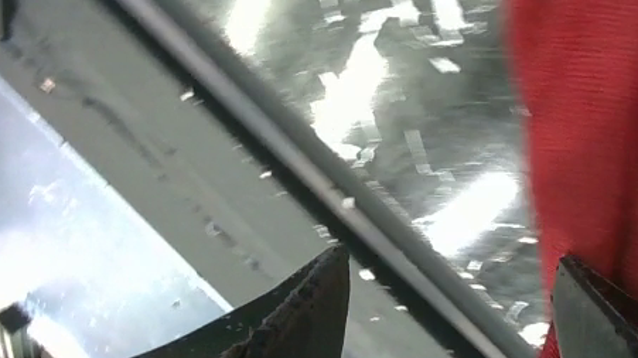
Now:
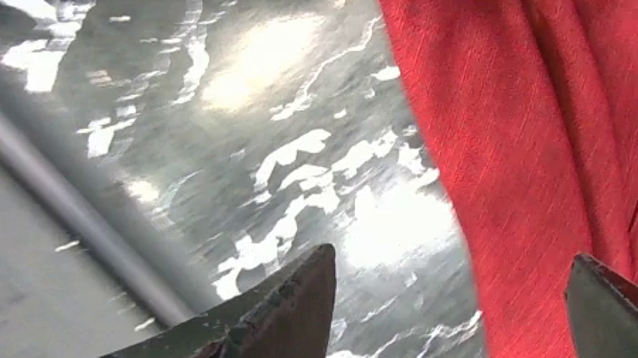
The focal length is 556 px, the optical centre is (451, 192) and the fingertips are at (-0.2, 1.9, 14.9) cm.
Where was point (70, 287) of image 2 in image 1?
[200, 137]
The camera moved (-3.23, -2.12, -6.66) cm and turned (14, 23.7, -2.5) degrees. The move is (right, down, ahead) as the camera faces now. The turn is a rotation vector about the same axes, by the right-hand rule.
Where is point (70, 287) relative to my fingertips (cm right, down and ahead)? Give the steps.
In image 1: (200, 137)
Lens distortion: small
Corrected for the turn = (200, 137) rotated by (-14, -23.7, 2.5) degrees = (-168, 259)
Parallax in x = -168 - 70 = -238 px
Pixels from centre = -168 - 451 = -619 px
Depth = (focal length * move right - pixels from centre * move ahead) / parallax = (556 * (-3.23) - (-619) * (-6.66)) / (-238) = (-1795.88 - 4122.54) / (-238) = -5918.42 / (-238) = 24.9 cm
Right of the camera: about -17.3 cm
Down from the camera: about 4.3 cm
Offset = (right, down, depth) - fingertips = (-17.3, 4.3, 24.9) - (-0.2, 1.9, 14.9) = (-17.1, 2.4, 10.0) cm
Between the fingers? no
